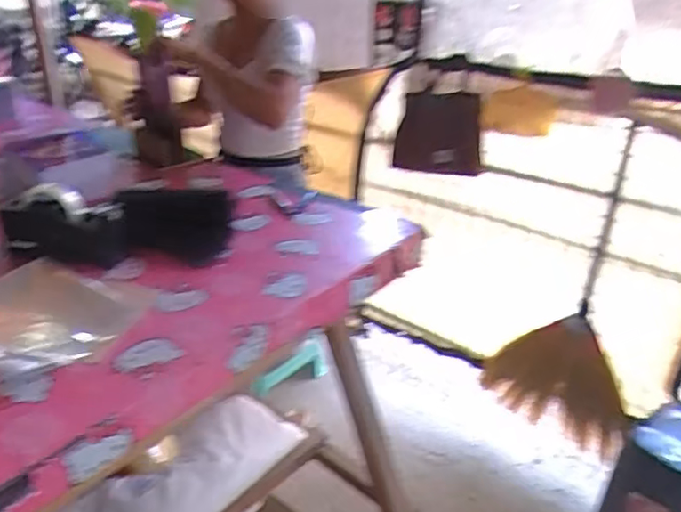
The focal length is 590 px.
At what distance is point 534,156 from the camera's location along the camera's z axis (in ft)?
5.065

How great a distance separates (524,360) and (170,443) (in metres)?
1.047

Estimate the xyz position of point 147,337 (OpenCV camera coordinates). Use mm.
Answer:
(-274, 116, 815)

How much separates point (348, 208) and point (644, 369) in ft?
3.091

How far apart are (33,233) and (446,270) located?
1229mm

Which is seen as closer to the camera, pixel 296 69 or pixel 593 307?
pixel 296 69

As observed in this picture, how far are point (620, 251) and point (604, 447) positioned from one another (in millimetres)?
628

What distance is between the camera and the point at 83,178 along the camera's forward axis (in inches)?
50.94

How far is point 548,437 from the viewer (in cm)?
184.0

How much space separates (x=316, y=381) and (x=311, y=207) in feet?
3.342

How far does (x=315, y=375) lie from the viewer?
207.6 cm

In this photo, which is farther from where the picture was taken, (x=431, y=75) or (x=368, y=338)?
(x=368, y=338)

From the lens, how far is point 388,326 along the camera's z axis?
209.2cm

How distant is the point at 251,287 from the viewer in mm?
931

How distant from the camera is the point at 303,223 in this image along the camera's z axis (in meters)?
1.181

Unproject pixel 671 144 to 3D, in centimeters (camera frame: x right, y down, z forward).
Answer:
(73.4, -24.6, 134.5)

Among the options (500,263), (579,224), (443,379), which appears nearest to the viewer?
(579,224)

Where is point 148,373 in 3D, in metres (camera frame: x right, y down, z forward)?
(-0.244, 0.150, 0.735)

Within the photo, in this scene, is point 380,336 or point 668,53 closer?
point 668,53

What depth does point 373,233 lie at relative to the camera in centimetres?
115.5

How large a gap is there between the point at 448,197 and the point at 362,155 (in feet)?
1.183

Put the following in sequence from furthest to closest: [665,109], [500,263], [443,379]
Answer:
1. [443,379]
2. [500,263]
3. [665,109]

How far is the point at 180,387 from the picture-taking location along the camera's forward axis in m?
0.720
